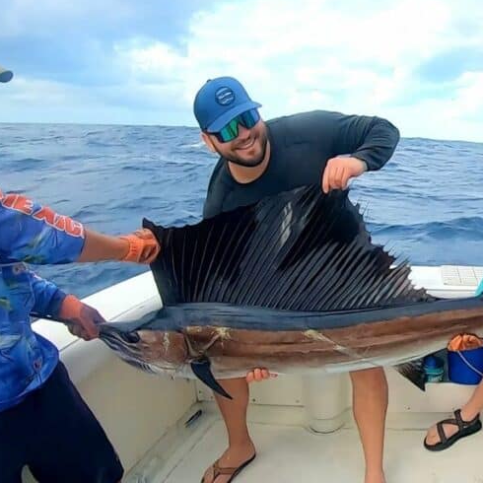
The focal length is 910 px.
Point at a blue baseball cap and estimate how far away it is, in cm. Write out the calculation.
Position in the image: (221, 103)
Edges: (196, 117), (244, 89)
Span in pixels = sqrt((244 - 196)**2 + (117 - 89)**2) = 56 px
Real span ~ 16.7 cm
Distance = focal length * real span / span in pixels = 910 * 16.7 / 56 = 271.4 cm
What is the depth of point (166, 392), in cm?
337.5
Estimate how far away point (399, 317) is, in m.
2.56
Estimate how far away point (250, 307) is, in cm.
265.4
